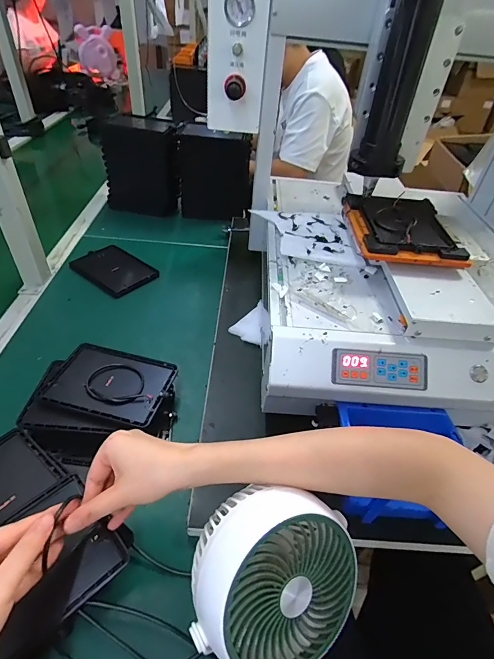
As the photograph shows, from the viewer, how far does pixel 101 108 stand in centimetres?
204.9

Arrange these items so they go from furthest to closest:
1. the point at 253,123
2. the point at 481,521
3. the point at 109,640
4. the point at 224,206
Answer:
the point at 224,206, the point at 253,123, the point at 109,640, the point at 481,521

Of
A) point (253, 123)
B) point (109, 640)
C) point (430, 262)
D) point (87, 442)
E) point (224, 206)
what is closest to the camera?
point (109, 640)

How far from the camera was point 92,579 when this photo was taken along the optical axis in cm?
35.9

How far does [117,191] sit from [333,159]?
76.8 centimetres

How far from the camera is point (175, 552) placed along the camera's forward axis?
1.364ft

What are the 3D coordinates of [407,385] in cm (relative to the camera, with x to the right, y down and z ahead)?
(19.5, 6.8, 44.1)

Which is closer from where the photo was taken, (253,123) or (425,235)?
(425,235)

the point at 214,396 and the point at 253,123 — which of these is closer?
the point at 214,396

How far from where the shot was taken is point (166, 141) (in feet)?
3.167

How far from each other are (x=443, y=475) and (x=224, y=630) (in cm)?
20.7

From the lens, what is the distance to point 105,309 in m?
0.731

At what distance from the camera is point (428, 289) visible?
49.1cm

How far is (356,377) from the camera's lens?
0.439m

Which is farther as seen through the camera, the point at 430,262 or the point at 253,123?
the point at 253,123

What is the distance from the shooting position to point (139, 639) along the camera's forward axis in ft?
1.137

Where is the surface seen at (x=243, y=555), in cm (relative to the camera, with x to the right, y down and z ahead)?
(-0.2, 17.4, 28.0)

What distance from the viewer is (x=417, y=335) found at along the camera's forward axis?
46.0cm

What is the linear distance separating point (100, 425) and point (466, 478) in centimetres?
41.3

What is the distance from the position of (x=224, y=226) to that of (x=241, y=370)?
527 millimetres

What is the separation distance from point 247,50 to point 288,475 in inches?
25.07

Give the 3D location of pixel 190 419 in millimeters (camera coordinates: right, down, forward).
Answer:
(-85, 135, 546)

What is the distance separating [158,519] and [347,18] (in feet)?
2.582
